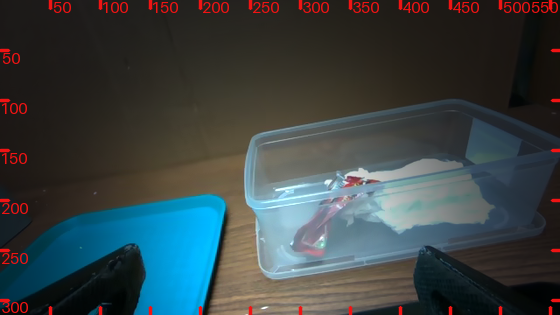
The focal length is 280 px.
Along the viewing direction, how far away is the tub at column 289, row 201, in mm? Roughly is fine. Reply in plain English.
It's 272 mm away.
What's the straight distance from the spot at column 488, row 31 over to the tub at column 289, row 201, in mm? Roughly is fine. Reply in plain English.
577 mm
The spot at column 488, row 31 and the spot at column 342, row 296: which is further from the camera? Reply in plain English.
Probably the spot at column 488, row 31.
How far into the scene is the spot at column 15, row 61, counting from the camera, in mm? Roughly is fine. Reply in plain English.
Somewhere near 559 mm.
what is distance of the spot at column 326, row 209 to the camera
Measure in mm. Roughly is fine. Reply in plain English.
Around 285 mm.
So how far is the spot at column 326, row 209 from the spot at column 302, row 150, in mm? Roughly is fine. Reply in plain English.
That's roughly 174 mm.
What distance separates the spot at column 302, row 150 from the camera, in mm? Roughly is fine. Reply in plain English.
448 mm or so.
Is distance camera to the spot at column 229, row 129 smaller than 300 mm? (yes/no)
no
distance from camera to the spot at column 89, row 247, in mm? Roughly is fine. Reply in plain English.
Roughly 427 mm.
